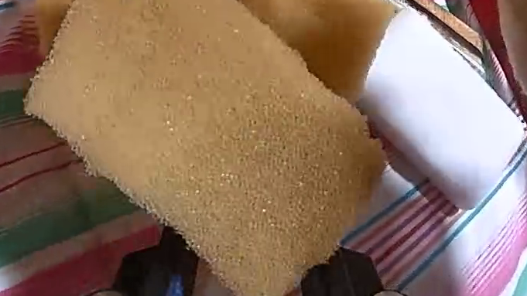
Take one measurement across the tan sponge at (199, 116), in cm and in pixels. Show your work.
Actual span: about 6.6 cm
Edges: (73, 3), (338, 240)
Span in the image = sqrt((338 - 73)^2 + (240 - 3)^2) = 356 px
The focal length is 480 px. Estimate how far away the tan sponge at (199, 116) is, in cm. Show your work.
Depth = focal length * actual span / span in the image = 480 * 6.6 / 356 = 8.9 cm
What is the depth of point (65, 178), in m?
0.145
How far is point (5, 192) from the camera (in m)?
0.133
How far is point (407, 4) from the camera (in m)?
0.299
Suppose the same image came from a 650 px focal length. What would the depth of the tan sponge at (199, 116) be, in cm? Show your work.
Depth = focal length * actual span / span in the image = 650 * 6.6 / 356 = 12.1 cm
